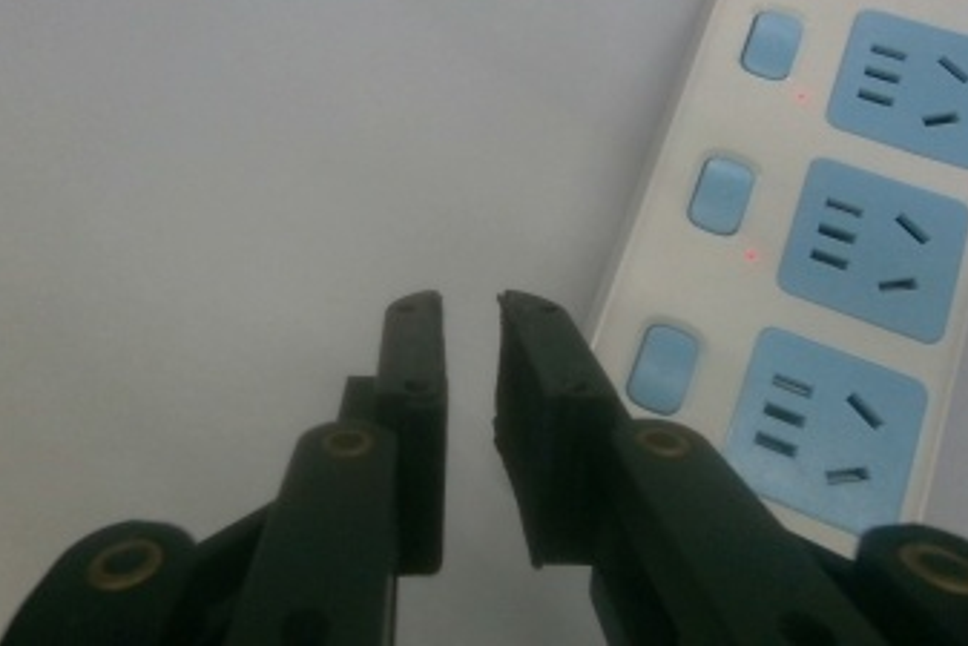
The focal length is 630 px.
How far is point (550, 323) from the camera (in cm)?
9.1
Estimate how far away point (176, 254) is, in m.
0.174
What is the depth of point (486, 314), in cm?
16.5
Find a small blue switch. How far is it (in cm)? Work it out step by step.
Pixel: (774, 41)
Opposite edges: (747, 36), (797, 53)
Size in the image = sqrt((797 - 747)^2 + (53 - 36)^2) = 53 px
True size ≈ 1.2 cm
Distance from the camera = focal length * true size / size in the image = 630 * 1.2 / 53 = 14.3 cm
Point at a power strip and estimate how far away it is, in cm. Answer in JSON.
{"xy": [782, 320], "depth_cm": 13.0}
